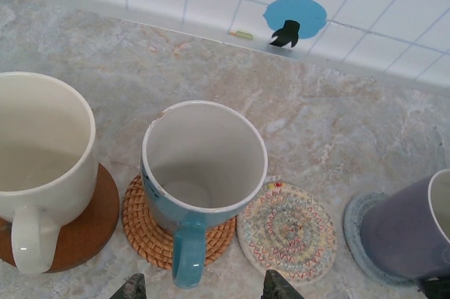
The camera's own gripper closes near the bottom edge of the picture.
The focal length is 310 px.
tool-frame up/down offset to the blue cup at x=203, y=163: down 1.2 inches
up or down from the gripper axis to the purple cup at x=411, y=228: down
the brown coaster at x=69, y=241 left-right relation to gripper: left
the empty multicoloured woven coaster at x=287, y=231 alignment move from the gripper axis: right 3.3 inches, down 4.2 inches
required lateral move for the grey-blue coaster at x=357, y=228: right
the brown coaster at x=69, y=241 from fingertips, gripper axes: left 4.3 inches, down 3.2 inches, forward 4.9 inches
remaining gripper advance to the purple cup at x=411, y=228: 5.6 inches
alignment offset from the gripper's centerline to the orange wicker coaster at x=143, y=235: left 2.0 inches, down 3.5 inches
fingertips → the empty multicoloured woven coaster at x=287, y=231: 8.8 inches
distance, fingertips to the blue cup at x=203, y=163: 6.8 inches
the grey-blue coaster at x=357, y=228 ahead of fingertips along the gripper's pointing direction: 7.8 inches
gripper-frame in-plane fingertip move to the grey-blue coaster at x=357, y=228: right 6.6 inches, down 4.7 inches
